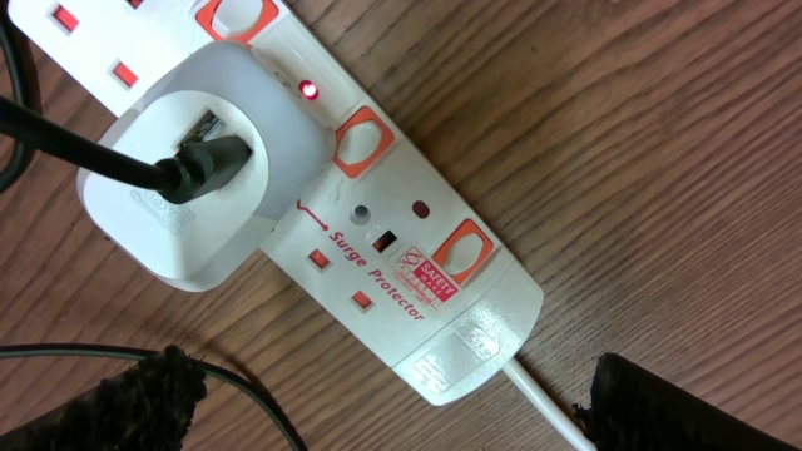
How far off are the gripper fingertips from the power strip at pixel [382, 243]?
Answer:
My estimate: 57 mm.
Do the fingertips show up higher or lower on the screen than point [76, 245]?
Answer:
In the image, the fingertips appear lower than point [76, 245].
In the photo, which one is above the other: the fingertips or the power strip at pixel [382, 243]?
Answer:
The power strip at pixel [382, 243] appears above the fingertips in the photo.
